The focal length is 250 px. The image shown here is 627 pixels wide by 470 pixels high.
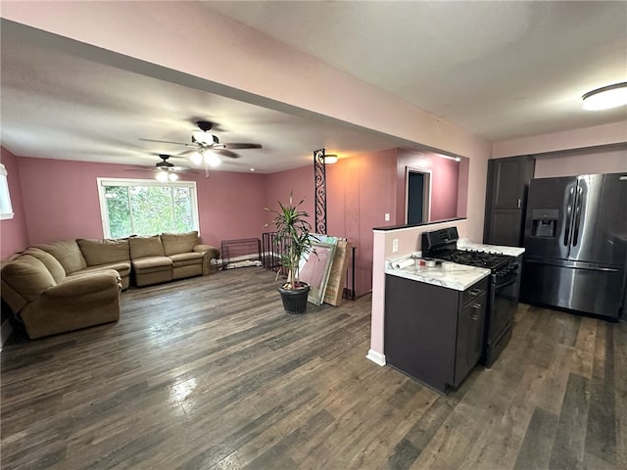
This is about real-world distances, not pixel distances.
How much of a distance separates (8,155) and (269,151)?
3924 millimetres

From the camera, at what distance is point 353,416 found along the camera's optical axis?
5.97ft

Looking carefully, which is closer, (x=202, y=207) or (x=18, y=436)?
(x=18, y=436)

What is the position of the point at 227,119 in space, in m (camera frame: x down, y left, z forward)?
(-1.22, 0.91, 2.68)

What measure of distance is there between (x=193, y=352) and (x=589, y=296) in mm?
4764

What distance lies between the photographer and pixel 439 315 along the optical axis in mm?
1948

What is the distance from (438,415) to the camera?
1814 mm

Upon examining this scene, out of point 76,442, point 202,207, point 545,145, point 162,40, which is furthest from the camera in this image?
point 202,207

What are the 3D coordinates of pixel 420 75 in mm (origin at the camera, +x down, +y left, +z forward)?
(-1227, -827, 1940)

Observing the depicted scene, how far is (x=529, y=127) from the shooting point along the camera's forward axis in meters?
3.28

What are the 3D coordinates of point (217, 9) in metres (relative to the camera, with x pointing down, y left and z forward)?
(-1.14, 0.48, 1.27)

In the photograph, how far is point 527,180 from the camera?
373 centimetres

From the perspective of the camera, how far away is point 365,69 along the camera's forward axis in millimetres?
1833

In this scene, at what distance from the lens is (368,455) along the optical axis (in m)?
1.53

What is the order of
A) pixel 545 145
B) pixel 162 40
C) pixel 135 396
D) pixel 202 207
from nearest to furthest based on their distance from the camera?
pixel 162 40
pixel 135 396
pixel 545 145
pixel 202 207

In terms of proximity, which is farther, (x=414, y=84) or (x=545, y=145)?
(x=545, y=145)

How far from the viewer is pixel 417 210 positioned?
5.44 meters

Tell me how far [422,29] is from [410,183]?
171 inches

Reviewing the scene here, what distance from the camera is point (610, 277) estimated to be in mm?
3018

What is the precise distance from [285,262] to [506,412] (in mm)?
2718

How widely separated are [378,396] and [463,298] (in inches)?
40.2

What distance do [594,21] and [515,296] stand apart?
232cm
